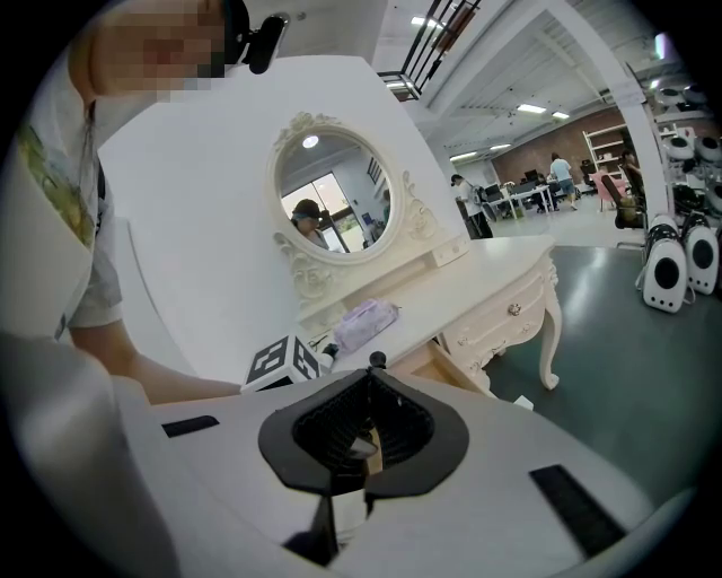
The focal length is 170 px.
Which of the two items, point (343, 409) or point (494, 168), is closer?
point (343, 409)

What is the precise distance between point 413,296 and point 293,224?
52.5cm

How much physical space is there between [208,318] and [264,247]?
415 millimetres

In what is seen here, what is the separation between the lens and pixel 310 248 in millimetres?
641

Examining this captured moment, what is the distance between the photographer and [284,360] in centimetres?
14.2

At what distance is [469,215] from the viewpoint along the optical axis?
3.32 m

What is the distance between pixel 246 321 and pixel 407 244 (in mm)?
768

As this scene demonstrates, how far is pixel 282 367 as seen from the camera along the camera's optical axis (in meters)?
0.13

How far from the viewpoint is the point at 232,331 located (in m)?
0.62

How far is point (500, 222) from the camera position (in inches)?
158.41

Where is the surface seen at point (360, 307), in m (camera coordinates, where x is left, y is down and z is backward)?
(0.014, 0.051, -0.424)

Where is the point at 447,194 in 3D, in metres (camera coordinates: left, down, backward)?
(-0.390, -0.446, -0.716)

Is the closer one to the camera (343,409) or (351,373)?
(343,409)

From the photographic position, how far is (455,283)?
458 mm

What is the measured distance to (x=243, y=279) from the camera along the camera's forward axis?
621 mm

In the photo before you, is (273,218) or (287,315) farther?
(287,315)

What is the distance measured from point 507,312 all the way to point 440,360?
0.710 ft
